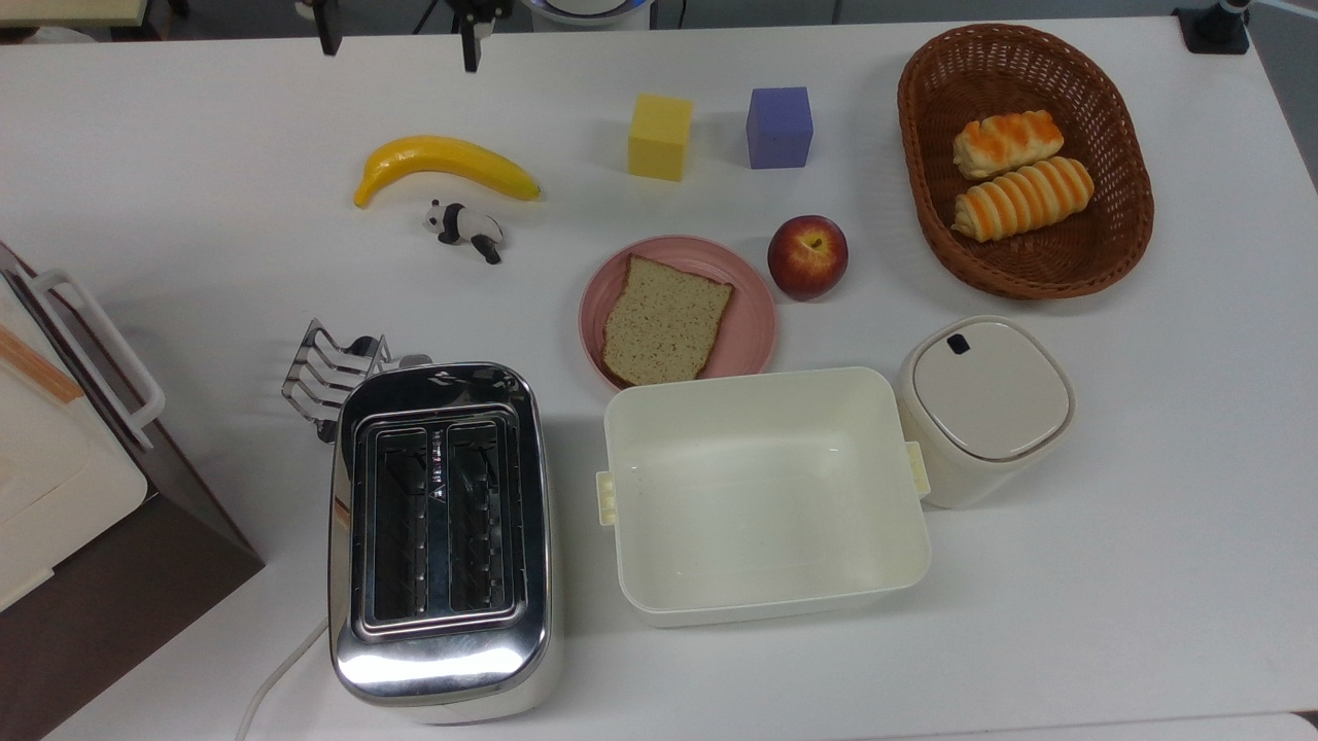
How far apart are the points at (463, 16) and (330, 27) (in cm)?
9.3
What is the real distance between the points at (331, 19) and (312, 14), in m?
0.013
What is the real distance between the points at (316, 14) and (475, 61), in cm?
10.0
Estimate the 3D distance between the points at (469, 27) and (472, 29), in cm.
0.6
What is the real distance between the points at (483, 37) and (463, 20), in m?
0.020
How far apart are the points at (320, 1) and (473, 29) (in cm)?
9.5
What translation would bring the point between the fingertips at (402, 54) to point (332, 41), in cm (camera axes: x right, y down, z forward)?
-4.2, -0.4, -1.3
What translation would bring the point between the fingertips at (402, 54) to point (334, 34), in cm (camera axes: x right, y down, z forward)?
-4.2, -1.0, -0.9
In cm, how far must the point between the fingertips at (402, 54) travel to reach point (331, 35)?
4.5
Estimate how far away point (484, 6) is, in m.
0.571
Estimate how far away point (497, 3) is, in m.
0.562
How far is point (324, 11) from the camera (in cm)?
58.1
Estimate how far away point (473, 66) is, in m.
0.603
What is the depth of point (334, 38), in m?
0.603
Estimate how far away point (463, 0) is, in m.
0.562
